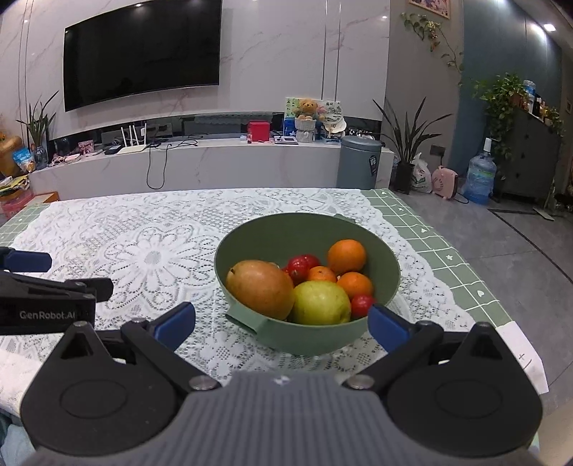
**Question:** Depth to the oranges at pixel <346, 256>, please. [metres]
**Answer:** around 0.314m

**Question:** Give an estimate of the distance between the big brownish mango at pixel <260, 289> and the green bowl at pixel <280, 236>. [metres]
**Answer:** around 0.136m

**Question:** Estimate how far from the lens the green bowl at pixel <280, 236> is. [metres]
**Answer:** around 0.365m

**Question:** What's the z-distance of the yellow-green apple at pixel <321, 303> from the camera (metres)?
**Answer:** around 0.255m

